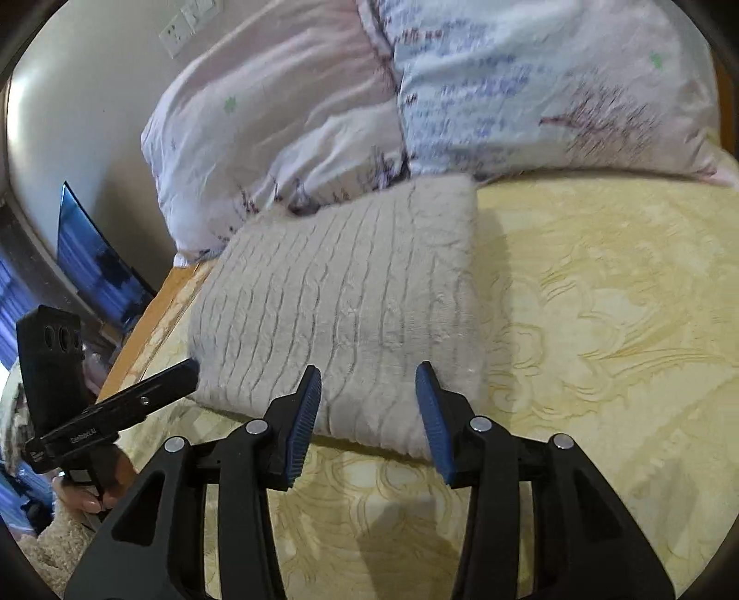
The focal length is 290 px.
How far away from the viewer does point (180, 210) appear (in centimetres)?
36.8

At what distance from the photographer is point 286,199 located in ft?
1.127

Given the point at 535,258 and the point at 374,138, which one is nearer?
the point at 535,258

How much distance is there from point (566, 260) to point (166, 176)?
0.527 m

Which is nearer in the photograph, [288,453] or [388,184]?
[288,453]

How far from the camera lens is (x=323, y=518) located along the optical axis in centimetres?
10.8

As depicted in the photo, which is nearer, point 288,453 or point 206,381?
point 288,453

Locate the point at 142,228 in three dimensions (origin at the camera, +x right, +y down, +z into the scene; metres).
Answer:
(-0.702, -0.224, 0.662)

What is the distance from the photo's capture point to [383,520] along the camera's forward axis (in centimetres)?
10.1

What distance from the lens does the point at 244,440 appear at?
67 millimetres

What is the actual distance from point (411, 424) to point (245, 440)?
67 millimetres

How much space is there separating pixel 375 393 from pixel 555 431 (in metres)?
0.093

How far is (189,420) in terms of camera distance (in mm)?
189

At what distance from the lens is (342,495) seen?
0.385 feet

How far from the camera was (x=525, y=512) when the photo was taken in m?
0.084

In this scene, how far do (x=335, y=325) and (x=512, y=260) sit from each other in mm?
130

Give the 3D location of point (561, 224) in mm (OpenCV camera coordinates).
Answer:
(153, -60, 180)
